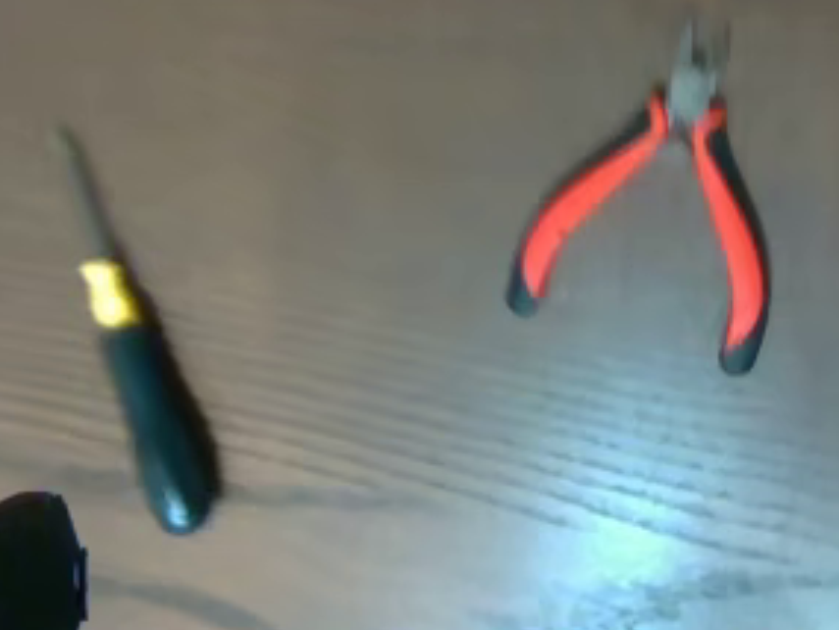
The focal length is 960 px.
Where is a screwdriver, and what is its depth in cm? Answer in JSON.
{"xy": [175, 454], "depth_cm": 33.1}
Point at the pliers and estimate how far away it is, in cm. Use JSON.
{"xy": [687, 113], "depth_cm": 30.0}
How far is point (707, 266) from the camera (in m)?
0.307
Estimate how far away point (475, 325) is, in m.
0.324
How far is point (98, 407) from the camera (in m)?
0.355
